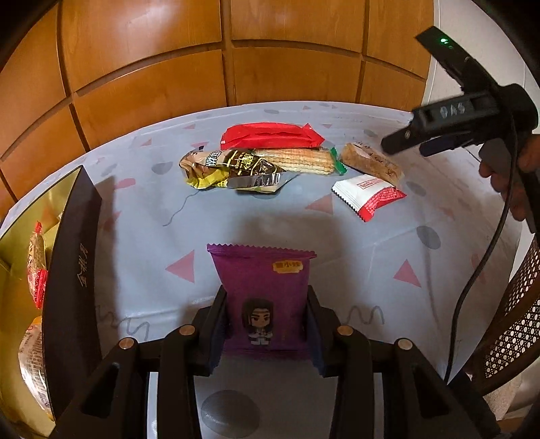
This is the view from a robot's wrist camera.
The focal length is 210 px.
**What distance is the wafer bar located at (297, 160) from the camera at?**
20.8 centimeters

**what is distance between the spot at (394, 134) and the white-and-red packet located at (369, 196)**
6.8 centimeters

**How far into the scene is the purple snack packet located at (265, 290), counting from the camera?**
9.8 centimeters

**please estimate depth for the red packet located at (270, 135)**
20.2 centimeters

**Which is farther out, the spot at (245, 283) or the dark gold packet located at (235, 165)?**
the dark gold packet located at (235, 165)

